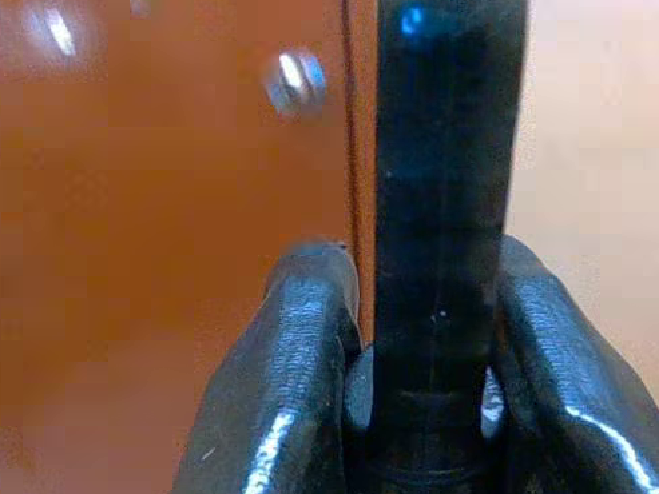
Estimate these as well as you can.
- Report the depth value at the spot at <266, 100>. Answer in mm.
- 647 mm
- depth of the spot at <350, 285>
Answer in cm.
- 8.0 cm
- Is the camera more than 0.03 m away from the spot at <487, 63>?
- Yep
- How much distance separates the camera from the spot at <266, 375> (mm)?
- 61 mm
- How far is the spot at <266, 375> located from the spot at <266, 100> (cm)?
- 61.9 cm
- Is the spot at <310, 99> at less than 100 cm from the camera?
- Yep
